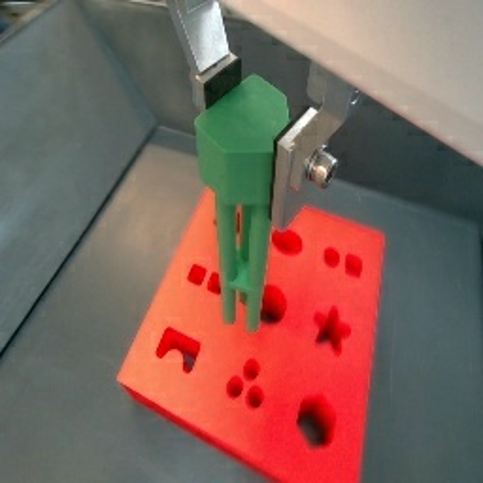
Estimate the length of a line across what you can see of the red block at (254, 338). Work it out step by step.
Physical size ≈ 23.1 cm
Edge pixels: (145, 321), (370, 356)
Size in the image = sqrt((370 - 145)^2 + (356 - 321)^2) = 228 px
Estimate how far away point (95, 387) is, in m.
0.329
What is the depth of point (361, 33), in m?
0.069
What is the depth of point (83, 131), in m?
0.454
